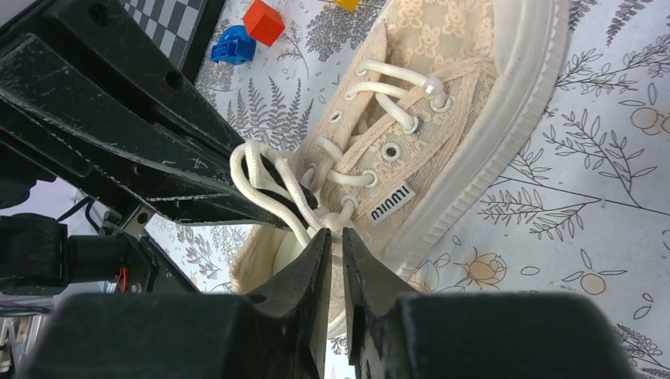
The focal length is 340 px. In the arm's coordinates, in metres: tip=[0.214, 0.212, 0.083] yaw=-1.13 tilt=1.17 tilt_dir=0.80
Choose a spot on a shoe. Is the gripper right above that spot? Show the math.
Shoe: pixel (398, 159)
Spot straight below the gripper: (349, 235)
Offset right in the image ~ 0.020 m
Offset up in the image ~ 0.035 m
Image right, in the arm's axes = (cos(yaw), sin(yaw)) = (cos(-1.13), sin(-1.13)) = (0.427, -0.904)
Image up, in the arm's axes = (-sin(yaw), cos(yaw)) = (0.904, 0.427)
Move = offset right * image right + offset up * image up = 0.020 * (0.427, -0.904) + 0.035 * (0.904, 0.427) = (0.040, -0.003) m
Target = tip + move = (0.214, 0.212) + (0.040, -0.003) = (0.254, 0.209) m
Distance to move = sqrt(0.040**2 + (-0.003)**2) = 0.040 m
Lined up (within 0.02 m)? 0.040 >= 0.02, so no
